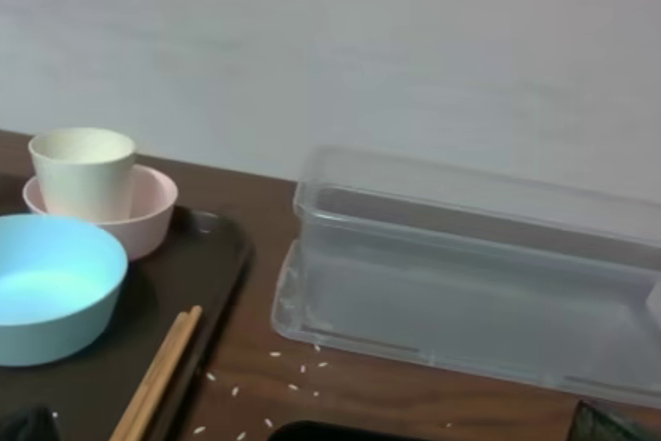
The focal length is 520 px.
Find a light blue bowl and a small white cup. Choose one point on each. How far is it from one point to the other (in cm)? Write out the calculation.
Light blue bowl: pixel (18, 277), depth ≈ 35.9 cm
Small white cup: pixel (78, 148), depth ≈ 40.8 cm
Offset across the image ≈ 10.3 cm
Depth offset = 40.8 - 35.9 = 4.9 cm
Total distance = √(offset across the image² + depth offset²) = √(10.3² + 4.9²) = 11.4 cm
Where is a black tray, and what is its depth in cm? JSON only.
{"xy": [188, 274], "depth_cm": 41.9}
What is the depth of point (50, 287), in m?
0.361
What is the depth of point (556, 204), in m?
0.429
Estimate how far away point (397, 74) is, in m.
0.547
